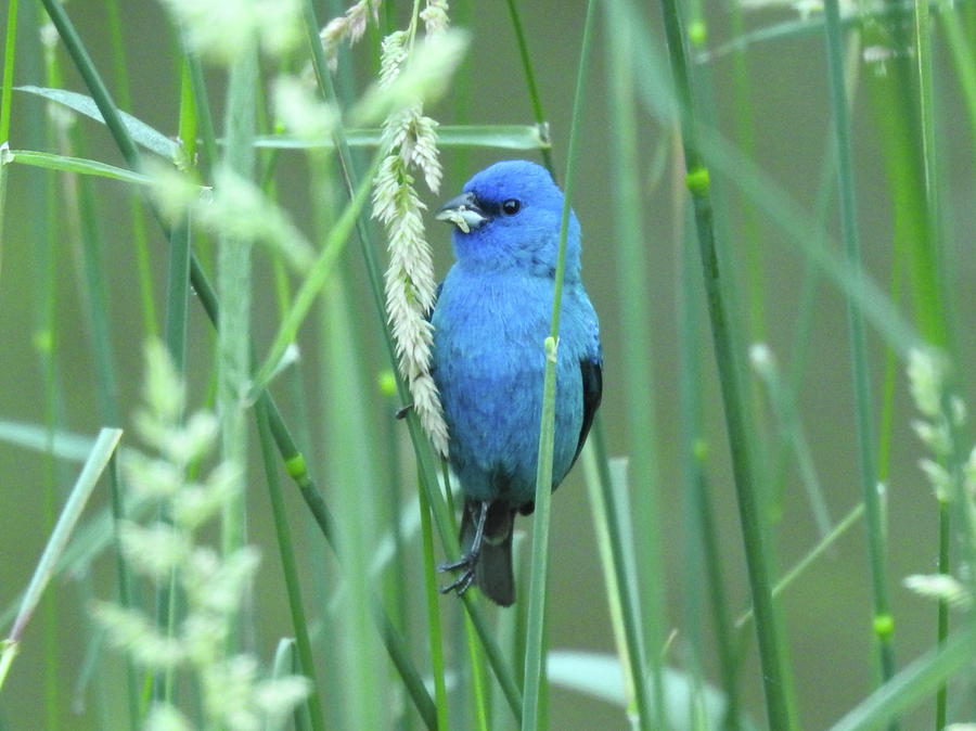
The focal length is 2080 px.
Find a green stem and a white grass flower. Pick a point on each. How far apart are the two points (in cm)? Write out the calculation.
Green stem: at (287, 566), depth ≈ 52.5 cm
White grass flower: at (402, 195), depth ≈ 52.2 cm
Offset in the image plane ≈ 9.8 cm
Depth offset = 52.5 − 52.2 = 0.3 cm
Straight-line distance = √(offset in the image plane² + depth offset²) = √(9.8² + 0.3²) = 9.8 cm
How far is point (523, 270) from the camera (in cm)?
71.6
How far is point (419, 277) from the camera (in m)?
0.535
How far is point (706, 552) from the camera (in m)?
0.641
